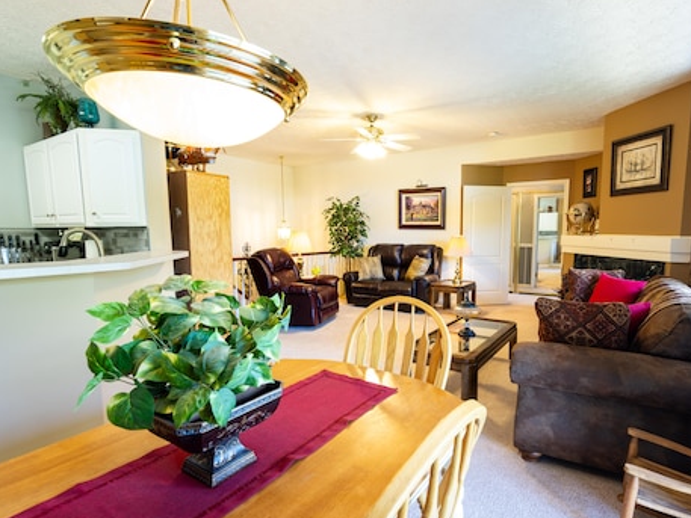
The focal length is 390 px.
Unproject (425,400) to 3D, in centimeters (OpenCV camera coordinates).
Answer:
(29, 50, 130)

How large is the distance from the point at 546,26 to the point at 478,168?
386cm

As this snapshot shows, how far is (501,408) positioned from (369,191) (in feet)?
16.2

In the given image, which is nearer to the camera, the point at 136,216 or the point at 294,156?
the point at 136,216

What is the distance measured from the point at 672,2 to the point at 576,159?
415 cm

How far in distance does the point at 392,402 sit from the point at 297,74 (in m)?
1.08

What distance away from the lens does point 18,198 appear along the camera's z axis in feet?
12.5

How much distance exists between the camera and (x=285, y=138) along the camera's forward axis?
547cm

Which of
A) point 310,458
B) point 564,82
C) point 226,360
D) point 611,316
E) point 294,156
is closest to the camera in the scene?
point 226,360

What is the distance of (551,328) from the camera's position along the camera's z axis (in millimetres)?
1978

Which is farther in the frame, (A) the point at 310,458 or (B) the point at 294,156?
(B) the point at 294,156

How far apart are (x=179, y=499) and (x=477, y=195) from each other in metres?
5.87

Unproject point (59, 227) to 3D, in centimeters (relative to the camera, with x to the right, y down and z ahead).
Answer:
(-253, -27, 389)

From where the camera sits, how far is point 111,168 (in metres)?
3.53

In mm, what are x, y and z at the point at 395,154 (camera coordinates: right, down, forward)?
(908, -1771, 6597)

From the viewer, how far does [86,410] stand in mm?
2091

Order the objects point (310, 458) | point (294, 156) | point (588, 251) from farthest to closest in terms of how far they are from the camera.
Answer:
point (294, 156)
point (588, 251)
point (310, 458)

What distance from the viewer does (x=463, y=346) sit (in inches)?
111

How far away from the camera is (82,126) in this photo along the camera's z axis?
3.62m

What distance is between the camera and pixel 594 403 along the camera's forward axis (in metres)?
1.77

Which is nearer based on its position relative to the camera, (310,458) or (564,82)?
(310,458)

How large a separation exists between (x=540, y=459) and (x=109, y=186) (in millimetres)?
3808

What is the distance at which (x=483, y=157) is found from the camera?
5.76 m
